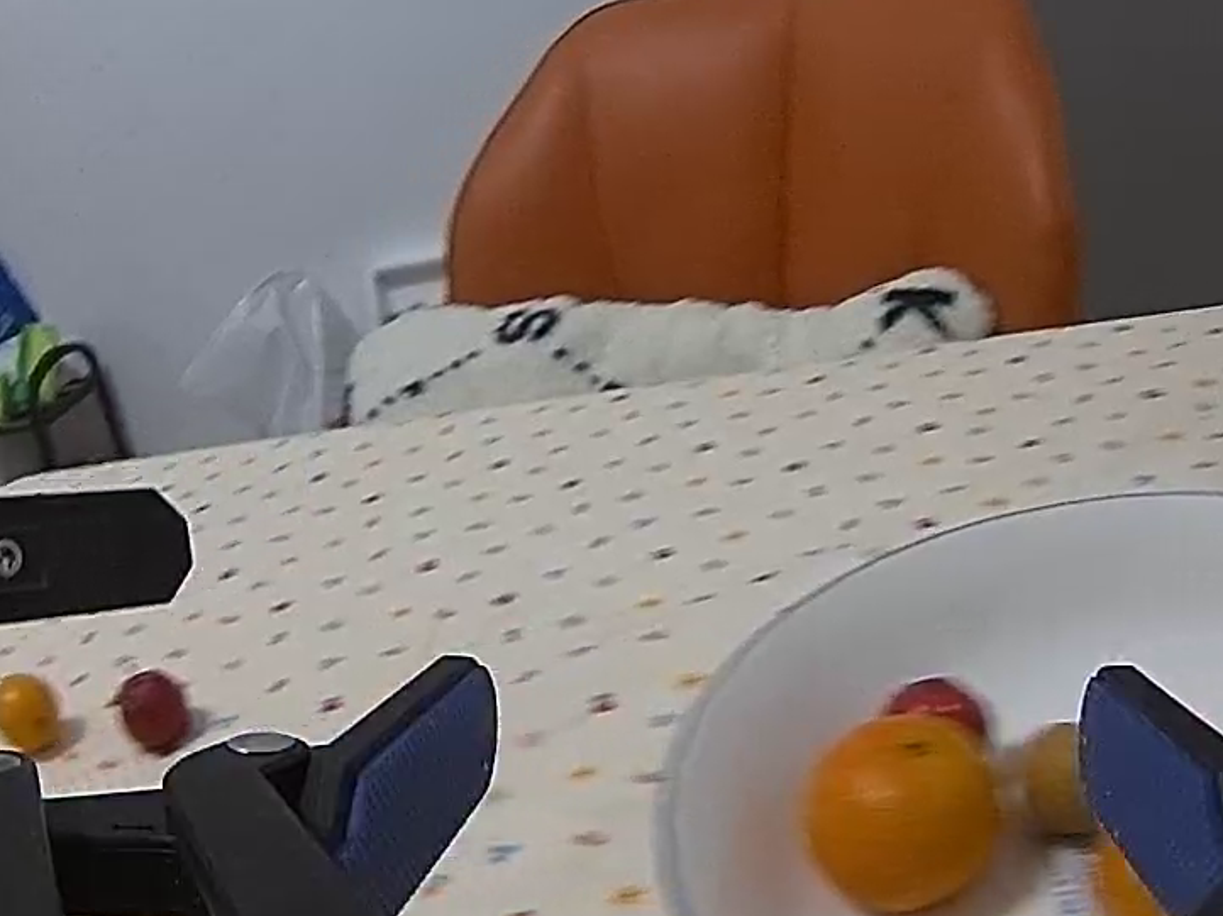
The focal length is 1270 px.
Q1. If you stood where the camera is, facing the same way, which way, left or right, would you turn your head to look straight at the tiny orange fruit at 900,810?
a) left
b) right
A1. b

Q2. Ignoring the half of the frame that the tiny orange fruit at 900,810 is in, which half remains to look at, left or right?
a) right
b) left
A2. b

